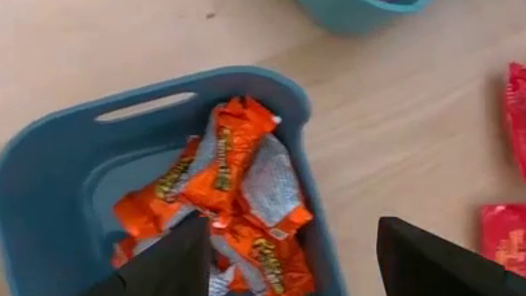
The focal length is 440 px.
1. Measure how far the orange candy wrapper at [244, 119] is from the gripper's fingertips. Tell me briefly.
About 4.7 inches straight-line.
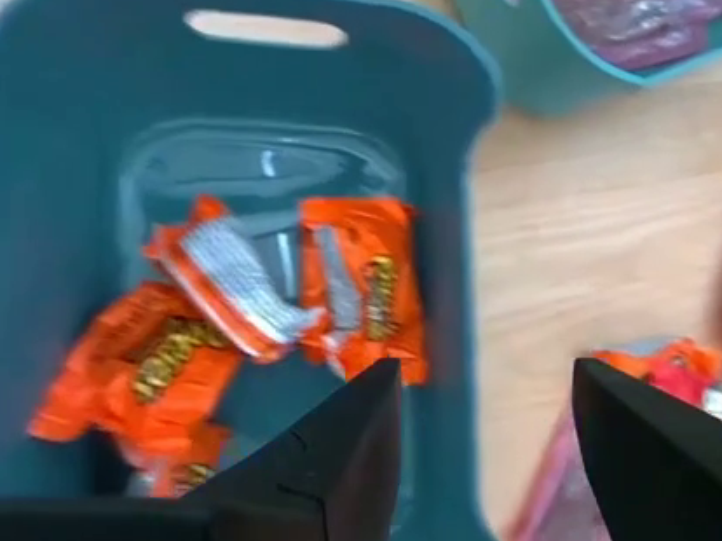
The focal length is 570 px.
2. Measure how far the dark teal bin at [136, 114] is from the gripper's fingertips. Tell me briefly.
About 6.9 inches straight-line.
